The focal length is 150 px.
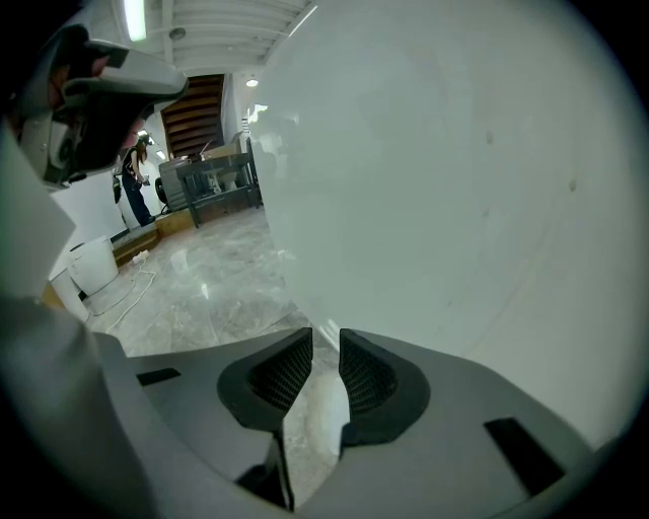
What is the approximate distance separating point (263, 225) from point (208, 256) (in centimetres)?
57.8

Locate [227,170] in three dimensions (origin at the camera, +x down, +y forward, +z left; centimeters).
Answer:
(-132.5, 202.2, 157.2)

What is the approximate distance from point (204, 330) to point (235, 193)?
237.5cm

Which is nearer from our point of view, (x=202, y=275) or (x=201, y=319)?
(x=201, y=319)

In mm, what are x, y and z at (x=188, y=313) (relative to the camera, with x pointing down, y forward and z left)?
(237, 460, 545)

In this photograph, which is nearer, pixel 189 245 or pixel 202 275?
pixel 202 275

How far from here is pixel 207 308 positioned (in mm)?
485

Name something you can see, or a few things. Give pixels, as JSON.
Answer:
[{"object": "bathtub wall", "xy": [456, 183]}]

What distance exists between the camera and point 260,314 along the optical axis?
0.458 m

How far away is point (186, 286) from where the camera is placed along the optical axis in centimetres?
62.0

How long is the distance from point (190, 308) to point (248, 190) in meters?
2.349

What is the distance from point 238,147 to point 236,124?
1.789 feet

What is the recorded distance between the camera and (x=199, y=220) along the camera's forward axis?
1.995 metres

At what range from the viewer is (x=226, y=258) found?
83.7 centimetres

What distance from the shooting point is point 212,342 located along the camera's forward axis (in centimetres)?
36.3

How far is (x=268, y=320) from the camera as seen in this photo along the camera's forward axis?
0.437 meters

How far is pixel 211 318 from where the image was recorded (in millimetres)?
444
